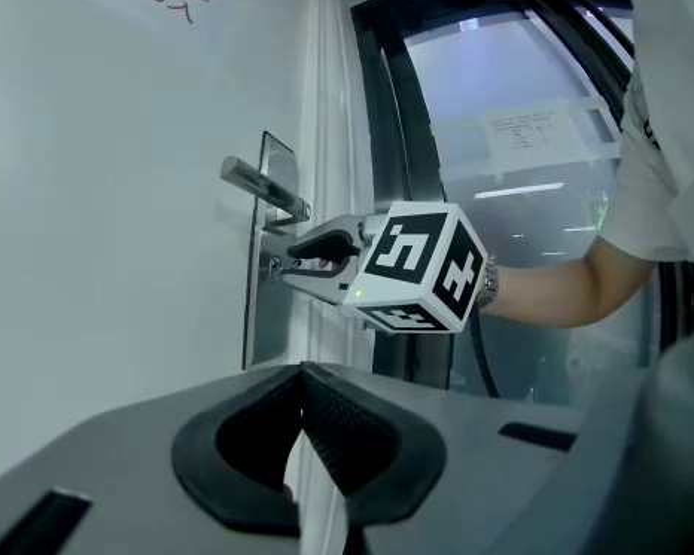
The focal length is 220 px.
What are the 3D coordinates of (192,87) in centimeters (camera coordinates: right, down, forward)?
(-16.6, -22.0, 16.4)

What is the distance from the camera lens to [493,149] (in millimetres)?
602

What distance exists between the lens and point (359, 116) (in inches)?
22.08

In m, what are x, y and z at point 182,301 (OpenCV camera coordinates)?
(-0.154, 0.026, 0.177)

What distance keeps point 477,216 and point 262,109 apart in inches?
24.53

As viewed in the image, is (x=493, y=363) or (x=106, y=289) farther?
(x=493, y=363)

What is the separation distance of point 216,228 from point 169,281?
79 mm

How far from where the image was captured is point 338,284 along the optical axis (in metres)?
0.21

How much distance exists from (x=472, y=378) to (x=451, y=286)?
62.9cm

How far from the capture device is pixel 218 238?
214 millimetres

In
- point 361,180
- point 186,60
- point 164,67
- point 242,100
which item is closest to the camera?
point 164,67

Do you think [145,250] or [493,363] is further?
[493,363]

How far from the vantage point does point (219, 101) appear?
20.0 centimetres

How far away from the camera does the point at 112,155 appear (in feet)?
0.35

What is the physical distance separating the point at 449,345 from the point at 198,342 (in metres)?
0.63

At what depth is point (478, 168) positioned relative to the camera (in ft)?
2.05

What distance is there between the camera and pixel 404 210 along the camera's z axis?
167mm

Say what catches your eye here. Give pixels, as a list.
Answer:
- dark-framed glass panel (517,145)
